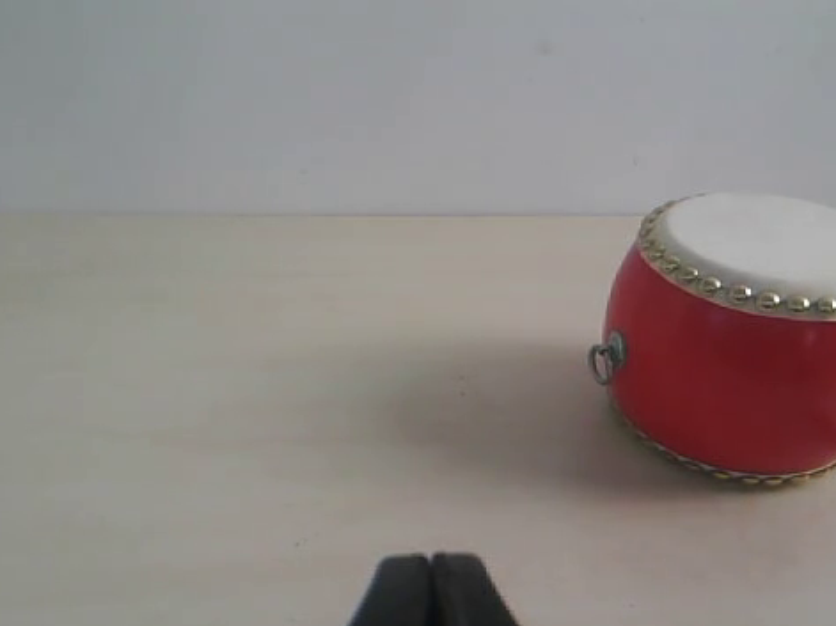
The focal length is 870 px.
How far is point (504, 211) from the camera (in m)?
0.681
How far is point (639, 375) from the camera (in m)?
0.390
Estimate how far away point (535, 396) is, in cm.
46.2
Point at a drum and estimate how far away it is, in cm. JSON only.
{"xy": [762, 339], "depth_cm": 34.9}
